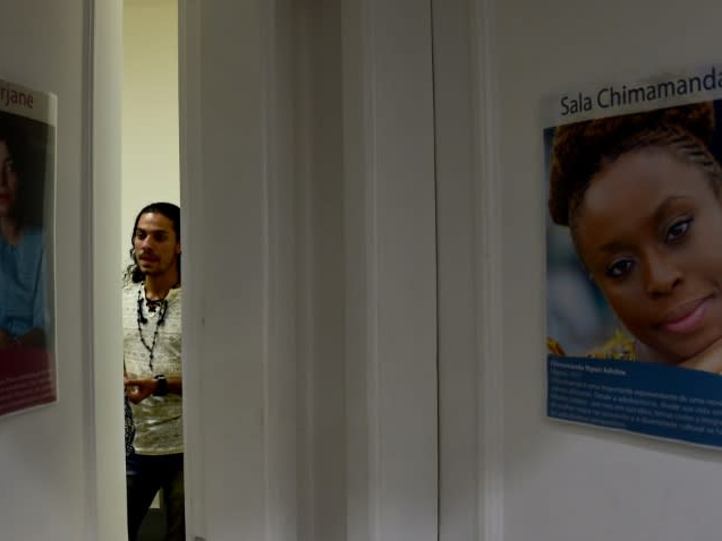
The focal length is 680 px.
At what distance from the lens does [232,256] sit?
1.21 metres

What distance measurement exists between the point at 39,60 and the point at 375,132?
0.53 m

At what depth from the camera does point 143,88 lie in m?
3.01

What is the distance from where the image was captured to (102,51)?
1182mm

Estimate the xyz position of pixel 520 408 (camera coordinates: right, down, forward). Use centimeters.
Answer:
(24, 21, 103)

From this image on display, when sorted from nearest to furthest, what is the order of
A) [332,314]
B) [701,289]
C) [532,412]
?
[701,289] → [532,412] → [332,314]

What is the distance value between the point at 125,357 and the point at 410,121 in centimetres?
173

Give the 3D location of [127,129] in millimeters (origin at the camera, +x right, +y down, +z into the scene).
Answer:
(-1046, -632, 2997)

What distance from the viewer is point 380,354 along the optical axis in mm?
1105

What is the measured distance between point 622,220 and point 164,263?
6.35ft

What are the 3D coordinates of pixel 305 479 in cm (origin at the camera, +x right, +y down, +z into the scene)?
(-10, 39, 126)

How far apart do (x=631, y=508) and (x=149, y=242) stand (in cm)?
203

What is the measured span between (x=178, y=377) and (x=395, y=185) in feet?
5.13

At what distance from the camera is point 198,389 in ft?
4.19

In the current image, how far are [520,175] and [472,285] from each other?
0.63ft

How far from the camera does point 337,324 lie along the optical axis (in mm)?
1234

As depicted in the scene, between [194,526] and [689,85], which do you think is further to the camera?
[194,526]

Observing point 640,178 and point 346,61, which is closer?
point 640,178

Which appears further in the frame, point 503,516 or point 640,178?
point 503,516

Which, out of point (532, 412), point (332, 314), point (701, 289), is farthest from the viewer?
point (332, 314)

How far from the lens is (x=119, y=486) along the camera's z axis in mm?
1264

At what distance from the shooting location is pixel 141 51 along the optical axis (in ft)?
9.83

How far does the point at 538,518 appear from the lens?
100 centimetres
